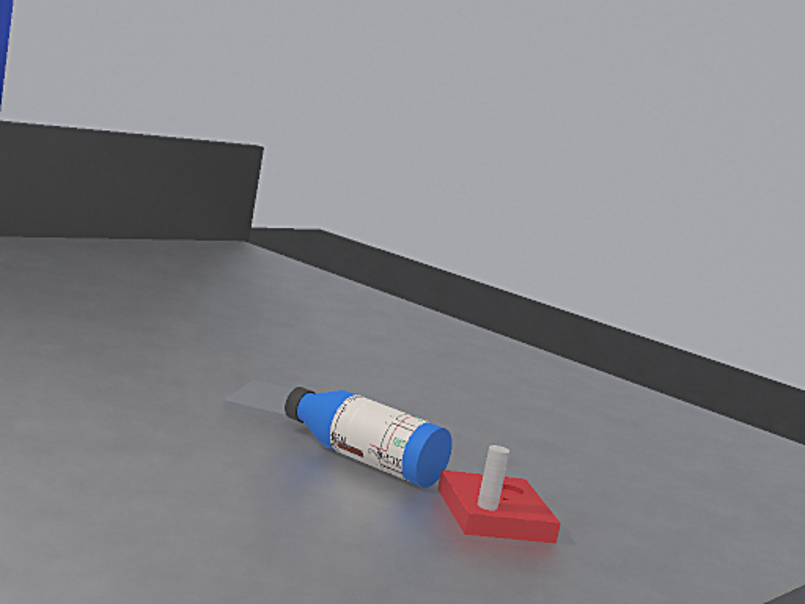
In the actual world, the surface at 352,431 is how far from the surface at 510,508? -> 6.2 inches
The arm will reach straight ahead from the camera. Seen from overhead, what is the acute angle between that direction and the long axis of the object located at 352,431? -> 57°
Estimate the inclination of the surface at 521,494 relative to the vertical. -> 84°
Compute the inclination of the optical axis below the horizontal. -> 11°
